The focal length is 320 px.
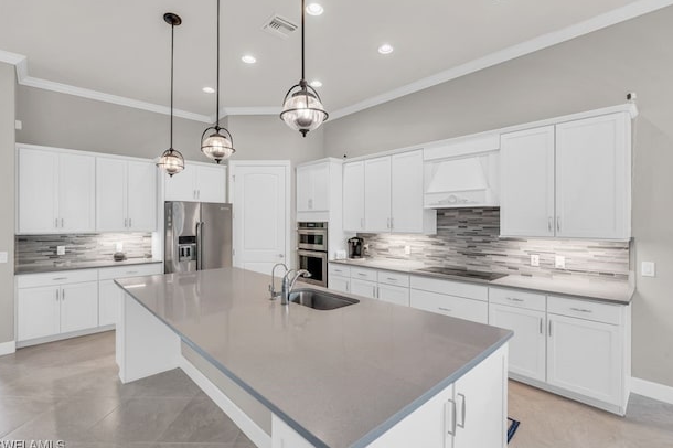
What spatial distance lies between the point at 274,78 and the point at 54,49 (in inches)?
88.2

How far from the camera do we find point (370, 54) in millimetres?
3495

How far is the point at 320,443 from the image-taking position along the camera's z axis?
790 mm

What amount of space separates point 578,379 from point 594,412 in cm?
24

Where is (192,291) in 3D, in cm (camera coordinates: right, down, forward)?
(-105, 50, 240)

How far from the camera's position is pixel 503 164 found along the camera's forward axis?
3.07 metres

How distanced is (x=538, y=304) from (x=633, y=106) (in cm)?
171

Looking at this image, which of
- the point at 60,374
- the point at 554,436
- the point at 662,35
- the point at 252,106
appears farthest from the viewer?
the point at 252,106

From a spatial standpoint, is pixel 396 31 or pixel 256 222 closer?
pixel 396 31

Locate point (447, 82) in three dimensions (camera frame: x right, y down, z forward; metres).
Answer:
(1.34, -1.71, 3.91)

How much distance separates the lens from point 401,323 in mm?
1695

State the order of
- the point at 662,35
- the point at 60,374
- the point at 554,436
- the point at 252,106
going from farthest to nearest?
the point at 252,106
the point at 60,374
the point at 662,35
the point at 554,436

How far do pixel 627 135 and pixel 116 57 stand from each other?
4.89 metres

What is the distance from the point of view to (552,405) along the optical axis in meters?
2.49

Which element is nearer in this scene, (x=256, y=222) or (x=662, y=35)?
(x=662, y=35)

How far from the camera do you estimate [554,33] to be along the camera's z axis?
3.04 m

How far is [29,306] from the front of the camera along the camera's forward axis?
12.2 feet

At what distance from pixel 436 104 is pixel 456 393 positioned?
362 centimetres

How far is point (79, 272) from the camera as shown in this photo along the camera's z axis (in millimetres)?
4014

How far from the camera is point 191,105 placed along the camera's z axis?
16.6 feet

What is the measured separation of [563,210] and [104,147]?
5647 mm

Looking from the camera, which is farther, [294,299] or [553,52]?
[553,52]

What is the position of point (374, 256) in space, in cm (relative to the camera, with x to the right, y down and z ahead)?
(56, 47, 472)
